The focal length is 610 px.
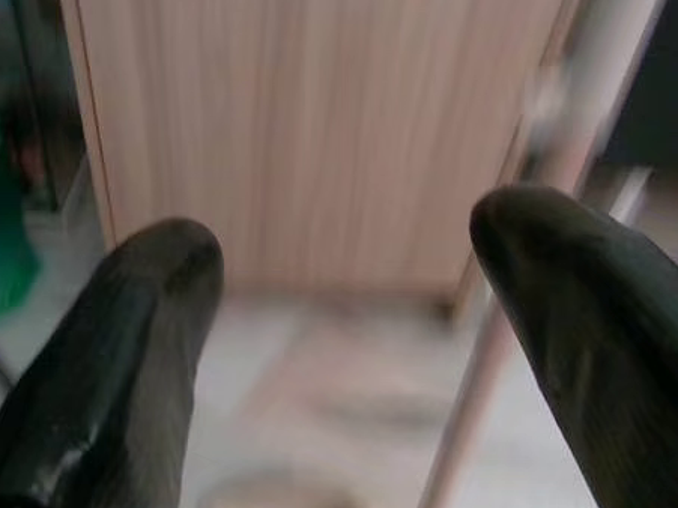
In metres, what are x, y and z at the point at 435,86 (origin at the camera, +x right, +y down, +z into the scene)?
(0.117, -0.205, 0.749)

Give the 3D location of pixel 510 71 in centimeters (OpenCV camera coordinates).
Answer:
(20.6, -22.1, 74.7)

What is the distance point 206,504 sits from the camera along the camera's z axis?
2.560ft

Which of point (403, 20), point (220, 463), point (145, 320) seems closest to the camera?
point (145, 320)

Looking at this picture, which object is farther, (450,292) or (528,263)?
(450,292)

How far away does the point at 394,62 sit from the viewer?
72.0 centimetres

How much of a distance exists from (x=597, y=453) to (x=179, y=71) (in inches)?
27.41

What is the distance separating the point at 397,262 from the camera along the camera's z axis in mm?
946

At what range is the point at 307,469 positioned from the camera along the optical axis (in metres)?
0.834

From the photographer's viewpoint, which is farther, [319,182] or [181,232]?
[319,182]

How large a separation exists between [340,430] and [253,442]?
0.413 feet

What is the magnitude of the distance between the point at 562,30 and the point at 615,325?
0.737 metres

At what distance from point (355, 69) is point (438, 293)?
430 millimetres

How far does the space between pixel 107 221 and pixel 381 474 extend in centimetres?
51.3

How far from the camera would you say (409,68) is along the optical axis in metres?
0.729

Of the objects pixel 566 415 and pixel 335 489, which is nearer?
pixel 566 415

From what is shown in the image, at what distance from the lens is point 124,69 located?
683mm

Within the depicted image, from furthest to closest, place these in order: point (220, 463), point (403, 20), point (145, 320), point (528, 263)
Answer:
point (220, 463)
point (403, 20)
point (528, 263)
point (145, 320)

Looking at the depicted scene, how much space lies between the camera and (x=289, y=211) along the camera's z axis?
85.7cm

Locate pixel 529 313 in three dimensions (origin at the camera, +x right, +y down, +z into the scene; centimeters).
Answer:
(2.7, 0.8, 8.9)

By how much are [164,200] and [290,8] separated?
31.6cm

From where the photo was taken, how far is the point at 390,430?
89.6 cm

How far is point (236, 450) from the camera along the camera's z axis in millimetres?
836
